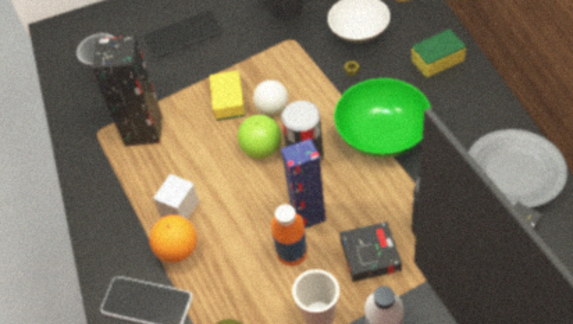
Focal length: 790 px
Of the spot at pixel (427, 127) and the sponge located at (227, 96), the one nearer the lens is the spot at pixel (427, 127).
The distance of the plate located at (522, 166) from the sponge located at (227, 96) is about 0.5 m.
Measured from the camera, the plate located at (522, 166) is 1.4 m away.
As the crow flies, the spot at pixel (294, 14) to the spot at pixel (479, 185) is 0.9 m.
A straight line from the spot at pixel (427, 127) to the spot at pixel (213, 107) would be 0.7 m long.
Seen from the camera, the spot at pixel (213, 107) lies at a depth of 1.5 m.
Seen from the camera, the spot at pixel (430, 178) lies at a depth of 1.0 m.
The spot at pixel (162, 53) is at a depth of 1.6 m.
